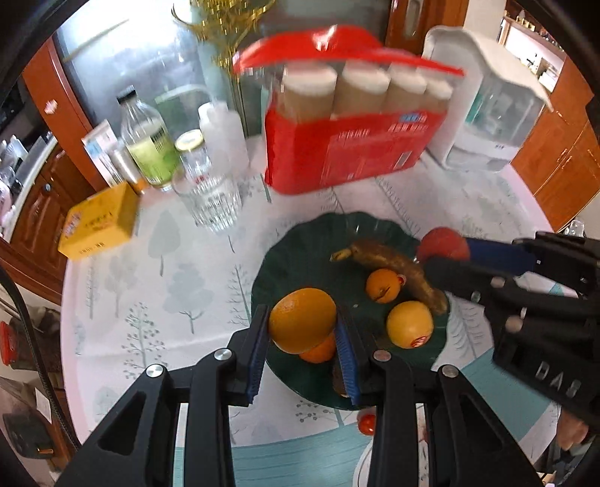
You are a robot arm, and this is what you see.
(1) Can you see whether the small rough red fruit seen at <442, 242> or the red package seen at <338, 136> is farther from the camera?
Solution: the red package
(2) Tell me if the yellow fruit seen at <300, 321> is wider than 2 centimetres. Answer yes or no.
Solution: yes
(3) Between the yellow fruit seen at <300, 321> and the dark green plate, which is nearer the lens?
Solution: the yellow fruit
